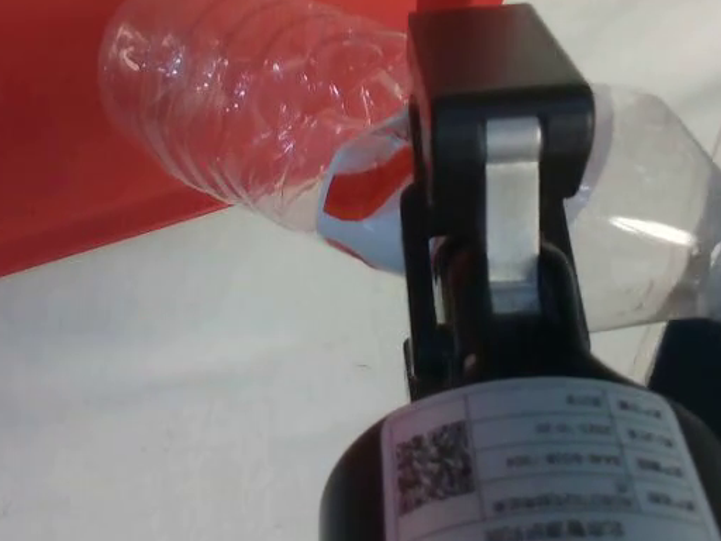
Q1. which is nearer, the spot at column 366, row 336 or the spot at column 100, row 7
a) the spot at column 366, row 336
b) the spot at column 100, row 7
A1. b)

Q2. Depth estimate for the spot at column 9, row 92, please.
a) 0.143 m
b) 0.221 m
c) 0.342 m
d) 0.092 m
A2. c)

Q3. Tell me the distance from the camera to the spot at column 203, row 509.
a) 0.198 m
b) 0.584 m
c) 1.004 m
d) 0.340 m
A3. b)

